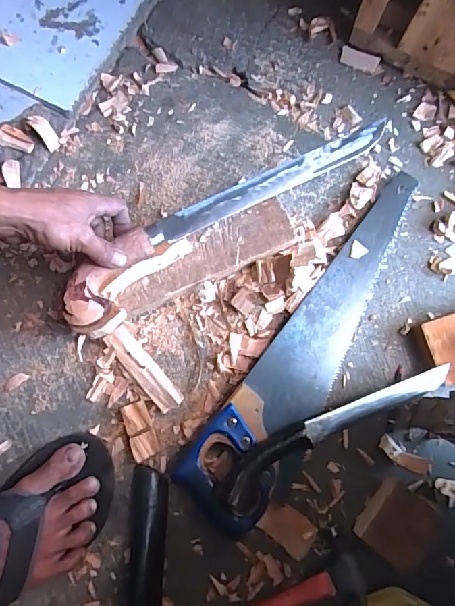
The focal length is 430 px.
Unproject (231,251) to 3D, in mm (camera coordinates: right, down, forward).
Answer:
(5, -64, 534)

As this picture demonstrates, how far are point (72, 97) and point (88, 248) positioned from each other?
10.99 inches

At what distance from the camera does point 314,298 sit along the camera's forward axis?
0.537 m

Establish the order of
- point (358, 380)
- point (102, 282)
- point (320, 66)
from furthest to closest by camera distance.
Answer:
point (320, 66) → point (358, 380) → point (102, 282)

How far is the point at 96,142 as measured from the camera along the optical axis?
0.590 metres

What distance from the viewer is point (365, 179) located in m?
0.581

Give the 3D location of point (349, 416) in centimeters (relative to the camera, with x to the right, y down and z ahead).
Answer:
(13.7, 12.7, 48.6)

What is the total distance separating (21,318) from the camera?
0.536 meters

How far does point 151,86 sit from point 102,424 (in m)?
0.458

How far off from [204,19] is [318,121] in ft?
0.749

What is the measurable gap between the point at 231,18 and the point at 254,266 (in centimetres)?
38.1

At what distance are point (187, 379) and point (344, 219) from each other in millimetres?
292

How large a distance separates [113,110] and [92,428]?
0.422 metres

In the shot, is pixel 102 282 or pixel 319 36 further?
pixel 319 36

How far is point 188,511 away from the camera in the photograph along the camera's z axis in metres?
0.495

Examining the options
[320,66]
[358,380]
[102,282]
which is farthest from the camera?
[320,66]

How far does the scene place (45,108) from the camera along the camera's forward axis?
58.6 centimetres

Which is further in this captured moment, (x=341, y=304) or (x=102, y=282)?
(x=341, y=304)

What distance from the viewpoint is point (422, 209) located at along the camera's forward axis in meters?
0.580

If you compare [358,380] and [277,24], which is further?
[277,24]

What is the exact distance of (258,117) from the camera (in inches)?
23.75

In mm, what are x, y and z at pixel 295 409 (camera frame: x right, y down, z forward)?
(80, 126, 513)

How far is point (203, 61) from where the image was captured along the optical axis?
2.047 ft
